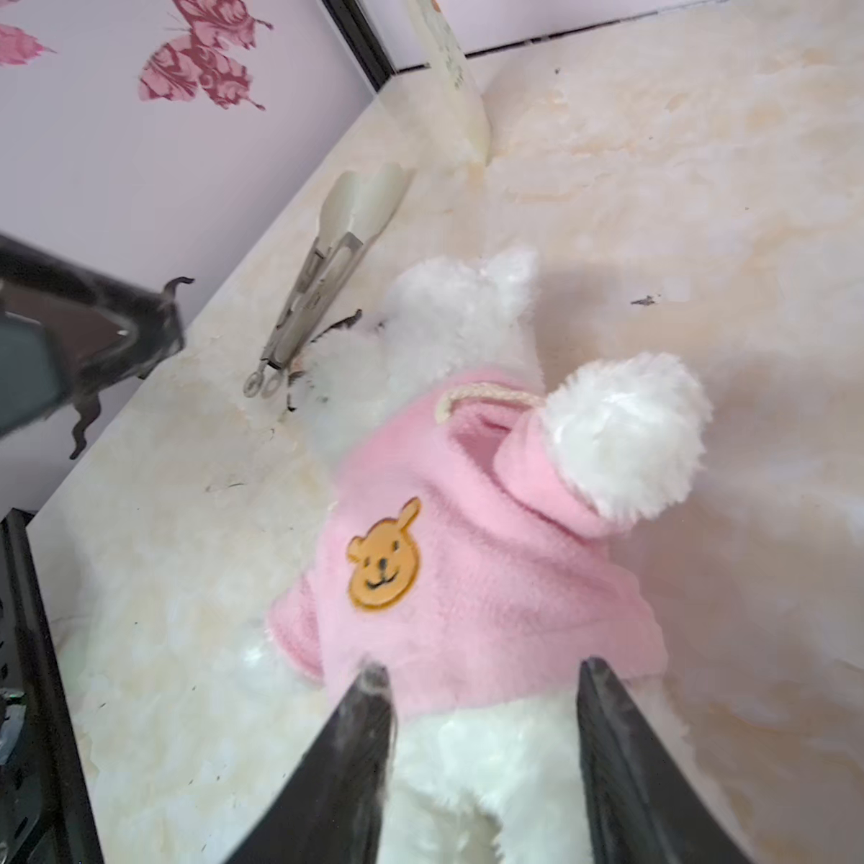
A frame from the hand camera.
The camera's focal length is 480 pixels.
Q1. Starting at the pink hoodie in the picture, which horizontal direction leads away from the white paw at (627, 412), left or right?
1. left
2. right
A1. 1

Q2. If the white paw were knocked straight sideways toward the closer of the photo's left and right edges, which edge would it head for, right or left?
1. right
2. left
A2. 1

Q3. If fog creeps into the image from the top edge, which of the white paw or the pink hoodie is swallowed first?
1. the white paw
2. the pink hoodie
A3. 1

